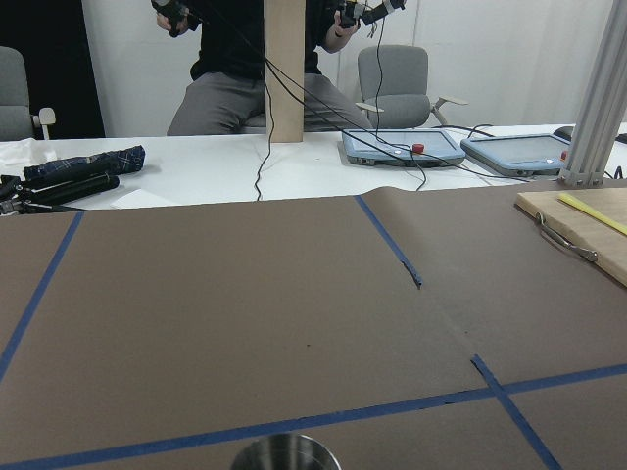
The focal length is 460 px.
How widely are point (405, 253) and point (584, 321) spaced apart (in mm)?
204

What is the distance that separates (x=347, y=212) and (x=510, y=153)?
2.298 feet

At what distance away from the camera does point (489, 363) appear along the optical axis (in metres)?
0.41

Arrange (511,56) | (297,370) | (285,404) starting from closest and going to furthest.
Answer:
(285,404), (297,370), (511,56)

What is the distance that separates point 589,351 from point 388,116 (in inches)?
82.38

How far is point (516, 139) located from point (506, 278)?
34.47 inches

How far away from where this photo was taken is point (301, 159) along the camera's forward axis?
3.811ft

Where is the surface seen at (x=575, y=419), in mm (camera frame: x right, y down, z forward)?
(205, 143, 355)

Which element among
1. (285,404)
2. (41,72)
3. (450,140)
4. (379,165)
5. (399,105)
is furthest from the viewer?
(399,105)

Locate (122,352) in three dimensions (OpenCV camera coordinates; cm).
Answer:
(-17.0, 10.2, 40.4)

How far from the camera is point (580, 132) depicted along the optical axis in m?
0.73

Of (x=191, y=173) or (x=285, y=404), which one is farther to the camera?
(x=191, y=173)

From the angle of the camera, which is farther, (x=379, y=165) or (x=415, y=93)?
(x=415, y=93)

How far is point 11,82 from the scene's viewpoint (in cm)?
195.1

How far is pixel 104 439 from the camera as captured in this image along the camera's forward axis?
1.075 ft

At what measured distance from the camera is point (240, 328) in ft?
1.43

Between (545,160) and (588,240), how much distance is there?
2.056 ft

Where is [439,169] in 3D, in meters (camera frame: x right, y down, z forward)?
(0.309, -0.167, 1.124)

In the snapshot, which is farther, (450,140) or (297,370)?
(450,140)

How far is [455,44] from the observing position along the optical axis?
8.505 ft

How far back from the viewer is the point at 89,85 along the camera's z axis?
6.920 ft

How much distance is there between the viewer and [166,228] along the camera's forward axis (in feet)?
1.98

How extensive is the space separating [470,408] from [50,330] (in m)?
0.38
